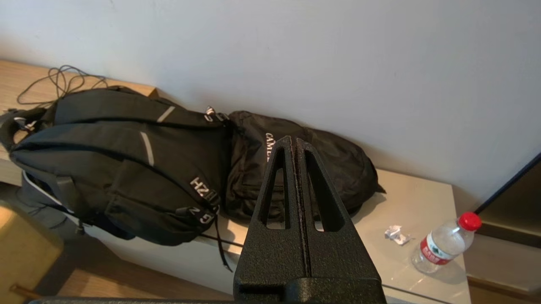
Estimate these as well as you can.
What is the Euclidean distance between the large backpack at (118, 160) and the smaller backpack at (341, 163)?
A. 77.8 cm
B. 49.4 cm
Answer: B
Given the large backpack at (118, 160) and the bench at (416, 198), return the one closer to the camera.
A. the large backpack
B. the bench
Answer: A
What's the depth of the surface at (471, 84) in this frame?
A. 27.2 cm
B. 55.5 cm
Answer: B
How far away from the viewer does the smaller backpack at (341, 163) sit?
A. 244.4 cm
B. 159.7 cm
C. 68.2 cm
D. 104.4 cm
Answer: C
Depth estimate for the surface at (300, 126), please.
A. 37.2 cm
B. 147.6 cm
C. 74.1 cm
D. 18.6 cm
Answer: C
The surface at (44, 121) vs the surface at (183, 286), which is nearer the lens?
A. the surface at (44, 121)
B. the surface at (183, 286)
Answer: A
